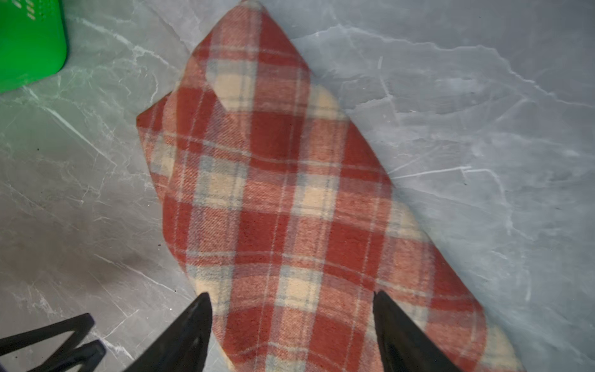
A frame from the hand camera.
The surface at 325,290 closer than the surface at 165,290? True or false?
True

Which is farther from the spot the photo was taken from, the surface at 358,348 or the surface at 179,308? Reply in plain English.
I think the surface at 179,308.

Which of the two, the surface at 42,41 or the surface at 508,16, is further from the camera? Reply in plain English.
The surface at 42,41, I'd say.

How far does the camera sit from the surface at 398,150? Reply in plain English.
Roughly 21.6 centimeters from the viewpoint.

Checking: how far is the surface at 358,348 from the surface at 398,150? Reply in plain English.
Roughly 18.3 centimeters.

